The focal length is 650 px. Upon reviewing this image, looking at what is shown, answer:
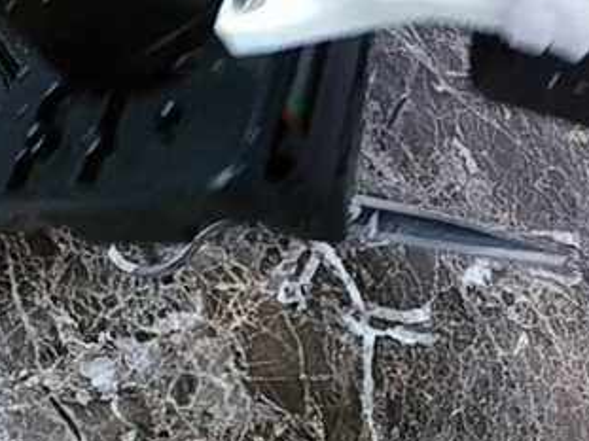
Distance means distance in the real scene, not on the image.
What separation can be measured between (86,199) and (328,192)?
42 millimetres

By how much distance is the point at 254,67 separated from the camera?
0.10 meters

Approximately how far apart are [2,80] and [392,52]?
151mm

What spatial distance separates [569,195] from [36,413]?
0.22 metres

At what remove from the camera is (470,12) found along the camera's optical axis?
0.09 meters

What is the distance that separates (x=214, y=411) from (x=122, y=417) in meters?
0.03

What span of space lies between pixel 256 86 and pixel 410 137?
0.15 meters

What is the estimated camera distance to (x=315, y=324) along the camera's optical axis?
218 mm

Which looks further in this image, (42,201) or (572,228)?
(572,228)

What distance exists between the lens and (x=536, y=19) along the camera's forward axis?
88 mm

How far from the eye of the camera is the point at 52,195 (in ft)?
0.36

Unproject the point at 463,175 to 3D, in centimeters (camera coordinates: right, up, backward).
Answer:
(6.5, 1.8, -24.5)

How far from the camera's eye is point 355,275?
0.23m

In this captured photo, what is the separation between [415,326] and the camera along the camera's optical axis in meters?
0.22

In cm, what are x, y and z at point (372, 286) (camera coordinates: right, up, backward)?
(2.7, -2.3, -22.5)

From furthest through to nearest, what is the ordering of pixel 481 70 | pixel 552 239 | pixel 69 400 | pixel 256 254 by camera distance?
pixel 552 239
pixel 256 254
pixel 69 400
pixel 481 70

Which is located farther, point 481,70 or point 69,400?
point 69,400

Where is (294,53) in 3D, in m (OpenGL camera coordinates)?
(0.000, 0.027, -0.105)

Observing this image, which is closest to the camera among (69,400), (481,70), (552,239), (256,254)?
(481,70)

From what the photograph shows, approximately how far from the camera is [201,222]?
10.3 cm

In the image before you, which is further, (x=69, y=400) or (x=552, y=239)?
(x=552, y=239)

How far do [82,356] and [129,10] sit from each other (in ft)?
0.45

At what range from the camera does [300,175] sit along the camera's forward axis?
103 millimetres
